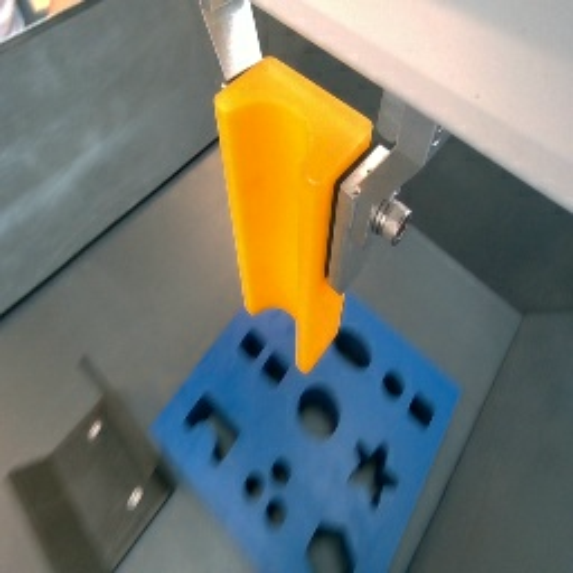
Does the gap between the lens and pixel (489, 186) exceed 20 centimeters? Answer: yes
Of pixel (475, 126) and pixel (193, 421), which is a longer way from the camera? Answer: Pixel (193, 421) is further away.
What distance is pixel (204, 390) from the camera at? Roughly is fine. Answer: Close to 36 centimeters.
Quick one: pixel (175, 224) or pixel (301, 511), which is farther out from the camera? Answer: Pixel (175, 224) is the farther one.
